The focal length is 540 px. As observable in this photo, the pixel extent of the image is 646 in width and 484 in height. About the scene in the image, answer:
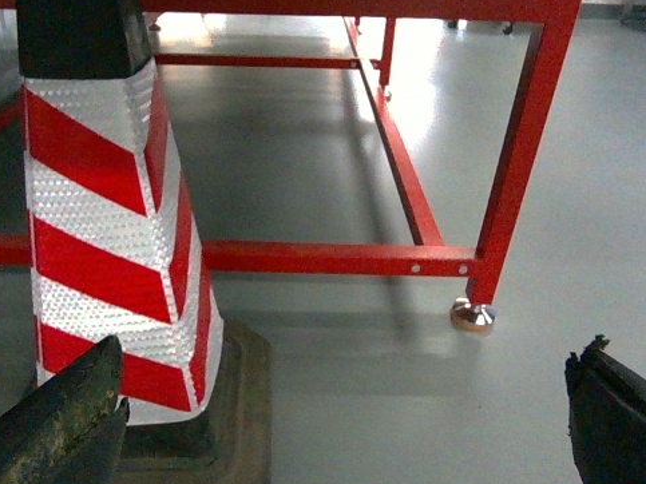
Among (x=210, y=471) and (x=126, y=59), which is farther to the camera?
(x=210, y=471)

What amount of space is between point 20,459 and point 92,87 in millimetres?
459

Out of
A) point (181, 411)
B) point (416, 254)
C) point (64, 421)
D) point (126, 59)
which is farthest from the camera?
point (416, 254)

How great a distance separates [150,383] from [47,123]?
0.30 meters

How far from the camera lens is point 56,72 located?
45.4 centimetres

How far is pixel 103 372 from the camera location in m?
0.09

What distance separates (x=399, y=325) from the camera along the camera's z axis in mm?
948

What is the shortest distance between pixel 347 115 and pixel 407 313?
1.10 metres

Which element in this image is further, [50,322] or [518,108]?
[518,108]

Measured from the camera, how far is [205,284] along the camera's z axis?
705 mm

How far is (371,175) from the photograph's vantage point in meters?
1.46

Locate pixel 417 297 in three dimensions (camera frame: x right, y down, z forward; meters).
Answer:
(0.177, 0.104, 1.016)

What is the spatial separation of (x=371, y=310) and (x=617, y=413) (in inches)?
35.26

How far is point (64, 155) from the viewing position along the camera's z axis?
485 mm

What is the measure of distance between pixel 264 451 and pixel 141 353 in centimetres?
22.5

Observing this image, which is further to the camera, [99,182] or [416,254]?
[416,254]

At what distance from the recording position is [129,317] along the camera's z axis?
566mm

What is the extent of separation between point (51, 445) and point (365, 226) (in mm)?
1156

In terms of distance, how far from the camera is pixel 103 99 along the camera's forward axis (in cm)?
46.8

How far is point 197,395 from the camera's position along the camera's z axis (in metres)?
0.64

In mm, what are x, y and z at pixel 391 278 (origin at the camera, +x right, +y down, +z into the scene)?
(133, 72, 1060)

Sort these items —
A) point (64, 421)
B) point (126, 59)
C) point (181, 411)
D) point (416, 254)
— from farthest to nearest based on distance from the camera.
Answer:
1. point (416, 254)
2. point (181, 411)
3. point (126, 59)
4. point (64, 421)

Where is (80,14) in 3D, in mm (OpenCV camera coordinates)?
(-205, -194, 438)
